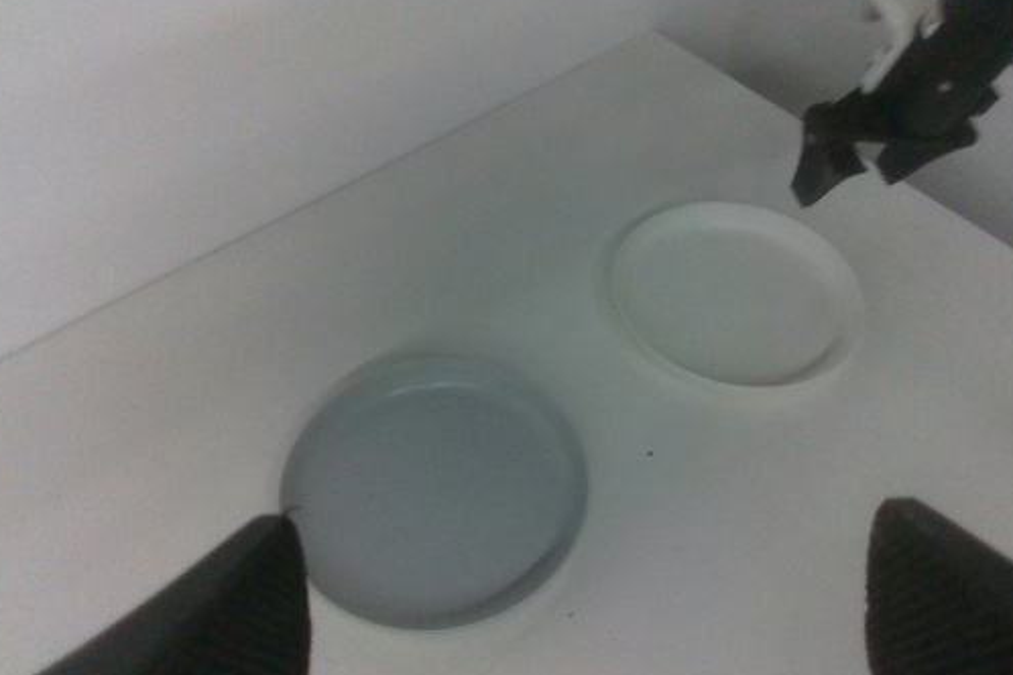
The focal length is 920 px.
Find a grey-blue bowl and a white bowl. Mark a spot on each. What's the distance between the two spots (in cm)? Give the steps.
Grey-blue bowl: pixel (438, 488), depth ≈ 59.9 cm
White bowl: pixel (737, 295), depth ≈ 69.7 cm
Difference in the image plane ≈ 25.0 cm
Depth difference = 69.7 − 59.9 = 9.8 cm
Distance = √(difference in the image plane² + depth difference²) = √(25.0² + 9.8²) = 26.9 cm
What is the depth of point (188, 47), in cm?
59.6
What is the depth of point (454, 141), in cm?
82.7
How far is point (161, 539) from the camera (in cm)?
57.0
